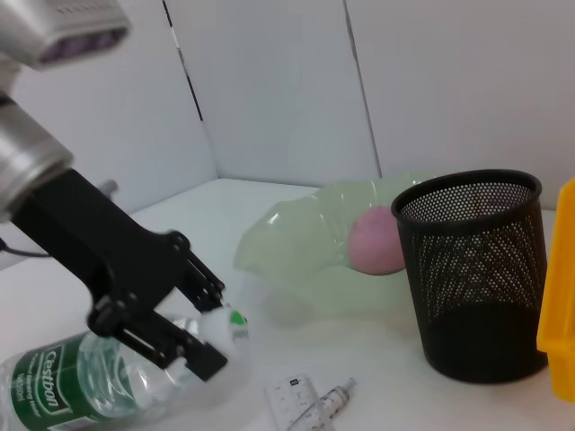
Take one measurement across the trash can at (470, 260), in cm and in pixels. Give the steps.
Real size: about 12.7 cm
Edges: (465, 172), (478, 382)
Size in pixels = sqrt((478 - 465)^2 + (382 - 172)^2) = 210 px
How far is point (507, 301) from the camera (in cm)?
29.9
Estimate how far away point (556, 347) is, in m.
0.239
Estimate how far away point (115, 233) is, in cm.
28.8
